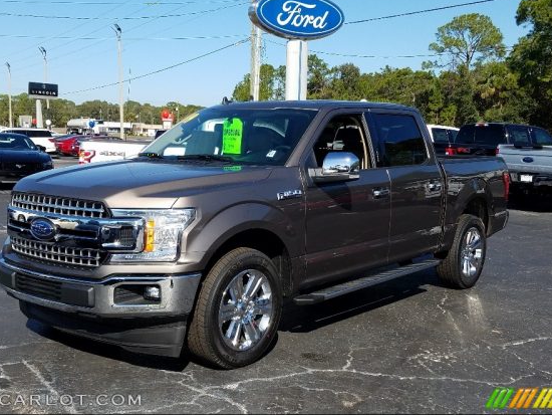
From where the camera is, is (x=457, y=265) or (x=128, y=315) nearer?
(x=128, y=315)

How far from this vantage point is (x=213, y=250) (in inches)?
160

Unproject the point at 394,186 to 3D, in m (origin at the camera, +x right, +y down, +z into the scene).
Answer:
(1.09, -0.19, 5.67)

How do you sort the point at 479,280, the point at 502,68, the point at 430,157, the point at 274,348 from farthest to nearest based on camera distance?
the point at 502,68, the point at 479,280, the point at 430,157, the point at 274,348

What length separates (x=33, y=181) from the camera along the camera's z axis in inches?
173

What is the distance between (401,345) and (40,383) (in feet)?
9.06

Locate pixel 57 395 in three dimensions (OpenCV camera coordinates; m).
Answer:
(-1.37, 1.17, 3.86)

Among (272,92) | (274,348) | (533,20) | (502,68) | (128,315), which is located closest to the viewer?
(128,315)

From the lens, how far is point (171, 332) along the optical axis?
3971mm

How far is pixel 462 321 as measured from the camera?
5.83 meters

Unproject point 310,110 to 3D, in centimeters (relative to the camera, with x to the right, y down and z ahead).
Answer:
(30, -83, 525)

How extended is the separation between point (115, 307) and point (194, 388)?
747 mm

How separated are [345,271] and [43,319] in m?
2.42

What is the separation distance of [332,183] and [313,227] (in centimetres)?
43

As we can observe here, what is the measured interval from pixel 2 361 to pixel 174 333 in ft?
4.60

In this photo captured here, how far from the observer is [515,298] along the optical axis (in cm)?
671

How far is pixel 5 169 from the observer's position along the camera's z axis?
51.4ft

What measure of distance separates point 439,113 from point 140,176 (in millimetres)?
58991

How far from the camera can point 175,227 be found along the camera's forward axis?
3935mm

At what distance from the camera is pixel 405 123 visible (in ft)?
20.5

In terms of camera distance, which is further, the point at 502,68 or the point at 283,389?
the point at 502,68

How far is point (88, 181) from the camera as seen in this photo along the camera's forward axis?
4168 millimetres

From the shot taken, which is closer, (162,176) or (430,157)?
(162,176)
